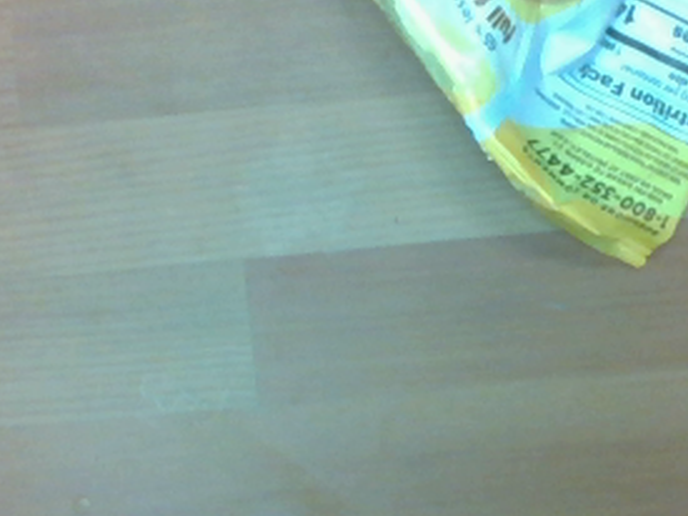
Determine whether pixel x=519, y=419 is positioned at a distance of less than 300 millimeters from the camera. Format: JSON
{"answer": false}
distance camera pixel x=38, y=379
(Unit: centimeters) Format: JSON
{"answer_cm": 44.0}
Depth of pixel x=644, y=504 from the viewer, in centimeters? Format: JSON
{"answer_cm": 42.8}
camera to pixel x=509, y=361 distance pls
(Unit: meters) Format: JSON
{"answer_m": 0.433}
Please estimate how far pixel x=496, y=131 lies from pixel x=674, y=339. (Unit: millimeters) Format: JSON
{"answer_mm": 89}
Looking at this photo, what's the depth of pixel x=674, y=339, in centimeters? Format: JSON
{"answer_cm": 43.2}
